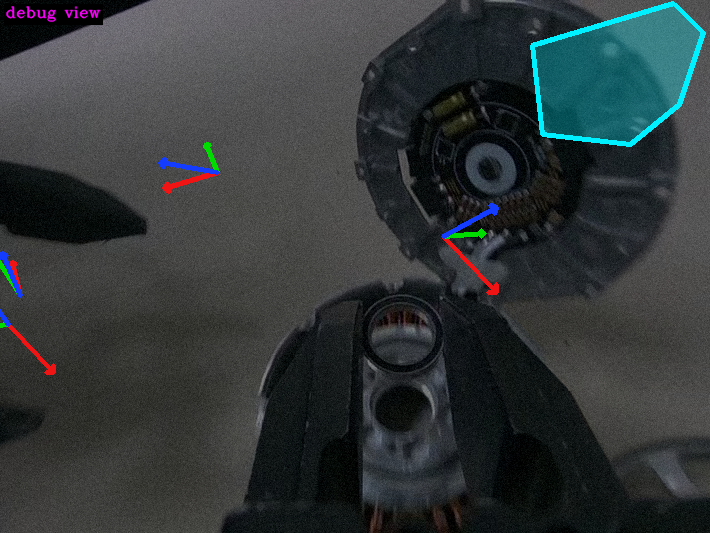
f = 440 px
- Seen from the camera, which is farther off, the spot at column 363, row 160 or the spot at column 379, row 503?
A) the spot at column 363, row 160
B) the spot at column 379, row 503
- A) the spot at column 363, row 160
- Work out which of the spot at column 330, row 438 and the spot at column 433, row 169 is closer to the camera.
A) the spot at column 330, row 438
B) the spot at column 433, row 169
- A) the spot at column 330, row 438
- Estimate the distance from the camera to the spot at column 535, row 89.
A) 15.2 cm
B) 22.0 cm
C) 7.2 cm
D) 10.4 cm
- D) 10.4 cm
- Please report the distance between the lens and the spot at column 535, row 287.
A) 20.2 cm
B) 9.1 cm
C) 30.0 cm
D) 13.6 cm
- D) 13.6 cm
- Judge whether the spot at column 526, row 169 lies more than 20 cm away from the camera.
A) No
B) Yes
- A) No
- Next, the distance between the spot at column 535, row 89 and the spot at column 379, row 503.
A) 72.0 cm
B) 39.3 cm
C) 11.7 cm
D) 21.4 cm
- C) 11.7 cm
